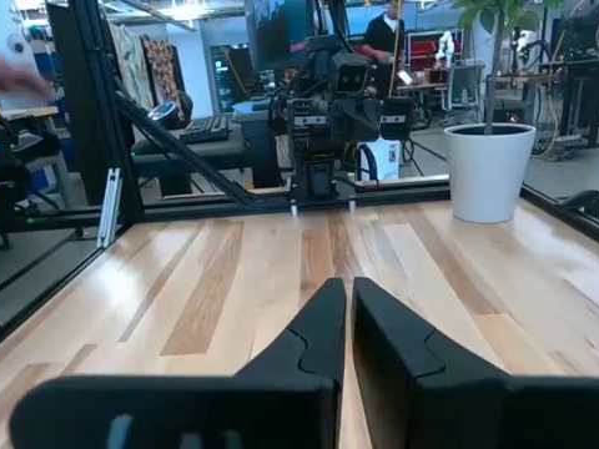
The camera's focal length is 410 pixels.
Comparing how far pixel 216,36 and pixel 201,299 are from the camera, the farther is pixel 216,36.
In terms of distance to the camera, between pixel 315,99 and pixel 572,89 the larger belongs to pixel 572,89.
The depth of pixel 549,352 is 34.5 cm.
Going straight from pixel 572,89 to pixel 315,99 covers 496.7 cm.
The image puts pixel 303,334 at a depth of 7.2 cm.
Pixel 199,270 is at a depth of 56.4 cm.
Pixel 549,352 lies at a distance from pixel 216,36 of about 524.6 cm.
